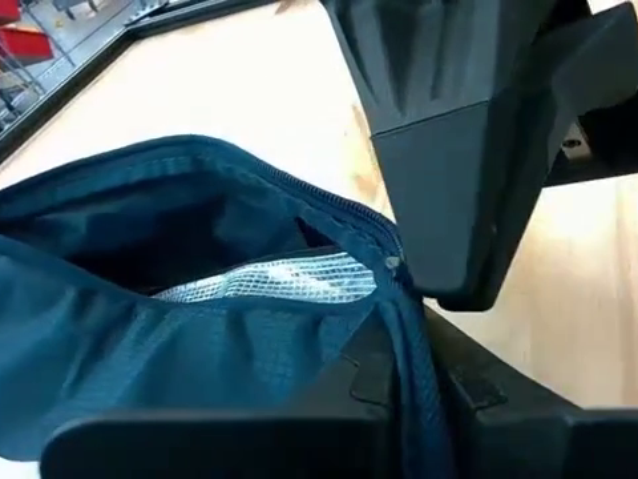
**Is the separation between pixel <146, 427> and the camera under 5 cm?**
yes

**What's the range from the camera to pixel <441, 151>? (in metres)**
0.080 m

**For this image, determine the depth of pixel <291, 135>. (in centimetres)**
36.3 cm

